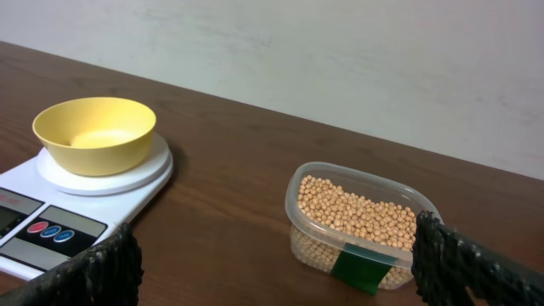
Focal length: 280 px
Operator: distance from camera to pixel 277,155?
A. 46cm
B. 23cm
Robot: A
Operator: distance camera pixel 220,240
A. 42cm
B. 30cm
C. 59cm
Robot: B
Operator: How far is pixel 311,32 from me, looking through this camera?
A. 25cm
B. 240cm
C. 53cm
D. 113cm
Robot: C
Operator: Tell me the depth offset from pixel 41,259 to pixel 184,100.
A. 58cm
B. 35cm
Robot: B
Operator: What distance separates pixel 90,126 from the camera?
A. 34cm
B. 59cm
Robot: A
Operator: How far is pixel 90,126 from pixel 41,259?
A. 27cm
B. 17cm
Robot: B
Operator: Give me the direct distance from pixel 220,240 to pixel 277,155.
A. 38cm
B. 20cm
Robot: B
